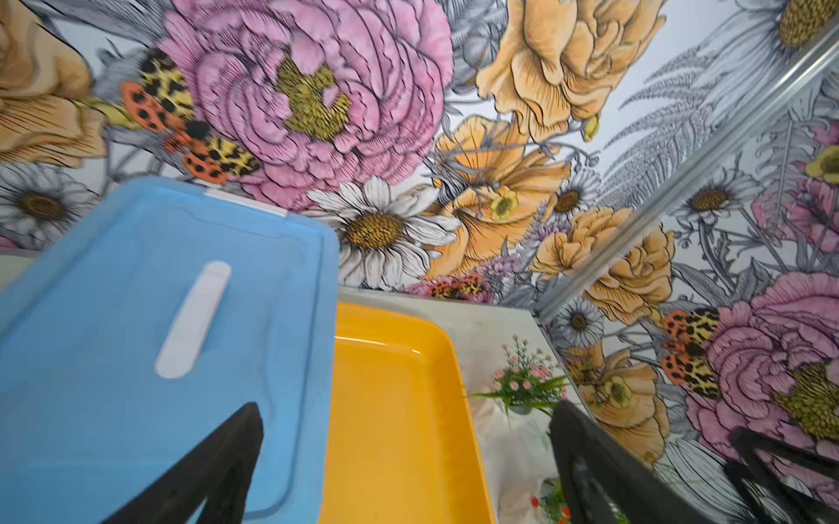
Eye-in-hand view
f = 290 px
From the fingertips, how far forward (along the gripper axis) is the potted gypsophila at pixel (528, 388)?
The approach-axis offset between the TCP and the potted gypsophila at pixel (528, 388) is 24.6 cm.
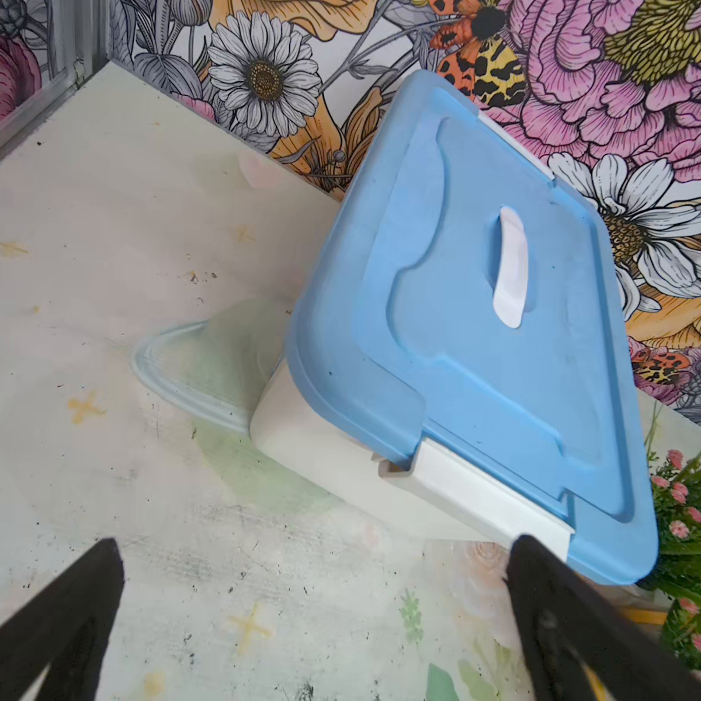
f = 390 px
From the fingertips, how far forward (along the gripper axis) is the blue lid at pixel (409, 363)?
The approach-axis offset between the TCP and the blue lid at pixel (409, 363) is 10.7 cm.
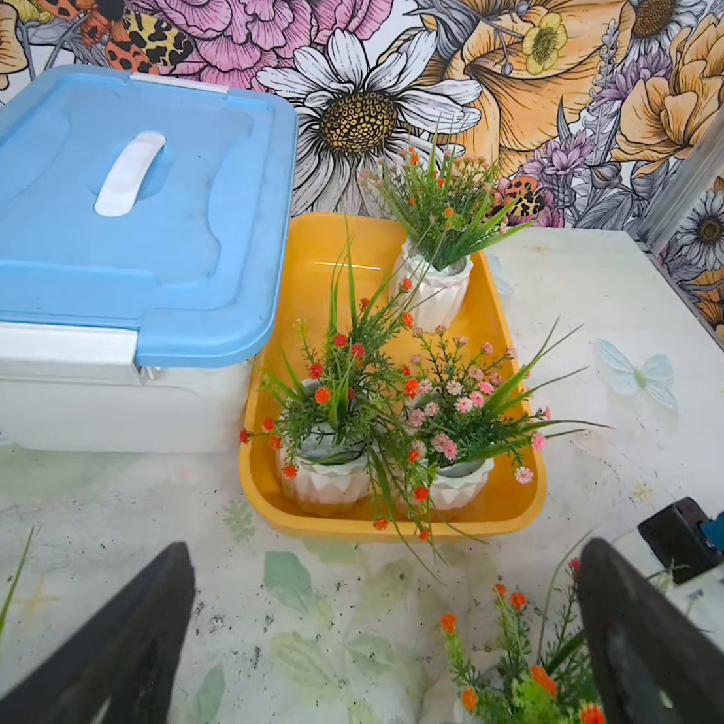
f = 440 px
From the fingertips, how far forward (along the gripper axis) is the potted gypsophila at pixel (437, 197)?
The approach-axis offset between the TCP and the potted gypsophila at pixel (437, 197) is 41.0 cm.
